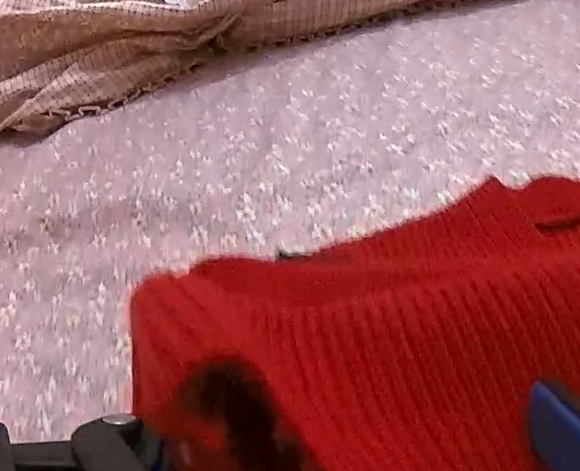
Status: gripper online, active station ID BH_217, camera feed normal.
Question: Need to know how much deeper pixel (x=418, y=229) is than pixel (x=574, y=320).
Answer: Close to 14.9 cm.

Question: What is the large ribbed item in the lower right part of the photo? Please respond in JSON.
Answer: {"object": "red knitted garment"}

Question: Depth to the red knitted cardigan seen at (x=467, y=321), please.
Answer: 14.1 cm or so.

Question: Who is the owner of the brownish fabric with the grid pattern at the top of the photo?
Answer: Cannot be determined from the photo.

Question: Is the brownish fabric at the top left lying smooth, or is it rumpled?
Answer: The brownish fabric is rumpled.

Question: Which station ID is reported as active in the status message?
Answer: The active station ID is BH_217.

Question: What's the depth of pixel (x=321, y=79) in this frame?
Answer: I'd estimate 47.2 cm.

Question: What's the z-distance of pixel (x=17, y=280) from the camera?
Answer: 35.2 cm.

